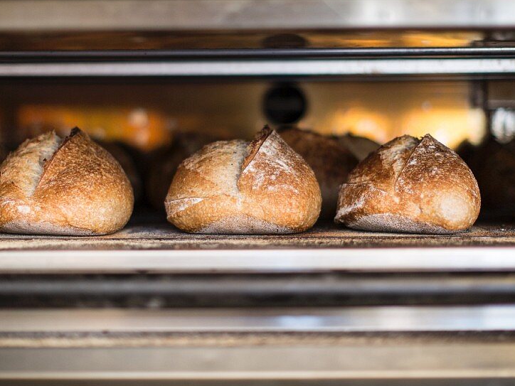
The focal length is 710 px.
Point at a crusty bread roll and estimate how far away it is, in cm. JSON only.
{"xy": [244, 189], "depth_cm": 78.8}
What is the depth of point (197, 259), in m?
0.663
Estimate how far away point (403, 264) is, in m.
0.658
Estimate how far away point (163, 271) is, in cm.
65.5
